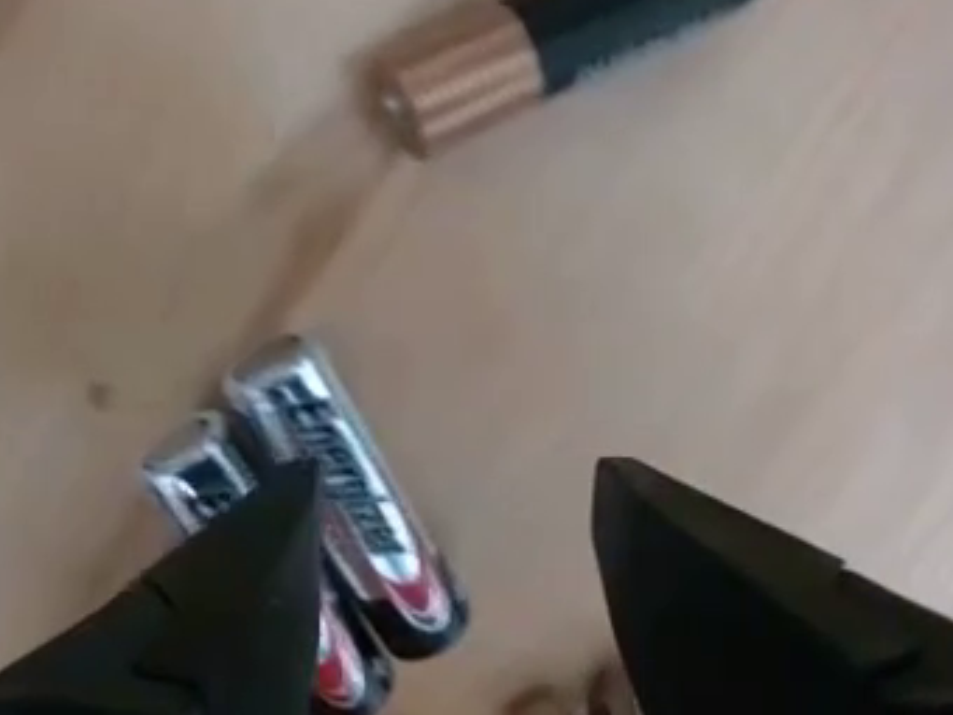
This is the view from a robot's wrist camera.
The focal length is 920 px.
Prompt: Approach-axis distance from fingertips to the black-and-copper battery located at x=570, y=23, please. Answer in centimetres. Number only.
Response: 1.7

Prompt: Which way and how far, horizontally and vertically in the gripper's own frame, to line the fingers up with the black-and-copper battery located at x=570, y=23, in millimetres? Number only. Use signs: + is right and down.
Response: +13, -53

